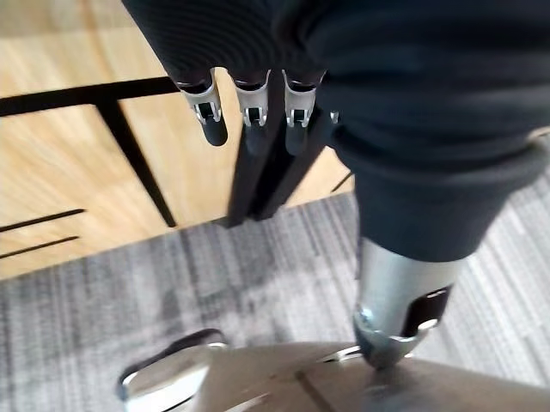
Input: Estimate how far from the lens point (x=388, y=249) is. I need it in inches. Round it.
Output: 3 inches
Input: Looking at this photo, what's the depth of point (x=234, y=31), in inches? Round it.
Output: 3 inches
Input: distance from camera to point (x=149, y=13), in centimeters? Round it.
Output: 6 centimeters
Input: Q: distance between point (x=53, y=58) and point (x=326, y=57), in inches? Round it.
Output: 9 inches
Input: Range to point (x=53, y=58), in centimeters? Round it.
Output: 19 centimeters
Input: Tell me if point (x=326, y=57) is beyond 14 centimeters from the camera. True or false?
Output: false
